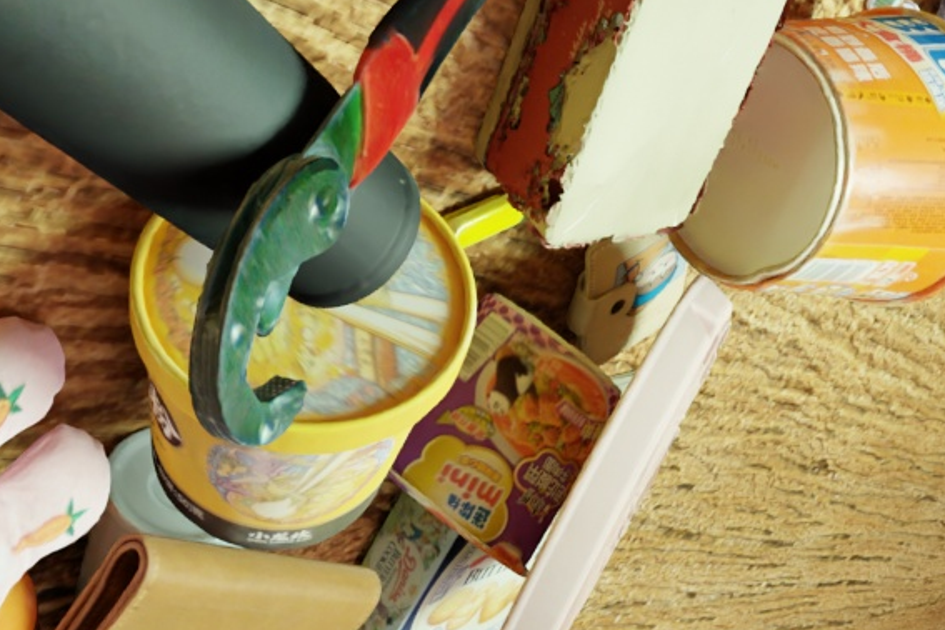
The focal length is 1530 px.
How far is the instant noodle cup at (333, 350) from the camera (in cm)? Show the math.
Edge pixels: (130, 326), (475, 326)
Physical size ~ 12.7 cm
Apparent size = 475 - 130 = 345 px
Depth = focal length * physical size / apparent size = 1530 * 12.7 / 345 = 56.3 cm
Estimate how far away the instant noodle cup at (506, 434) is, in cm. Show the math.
Edge pixels: (558, 336), (454, 529)
Physical size ~ 10.4 cm
Apparent size = sqrt((558 - 454)**2 + (529 - 336)**2) = 219 px
Depth = focal length * physical size / apparent size = 1530 * 10.4 / 219 = 72.7 cm
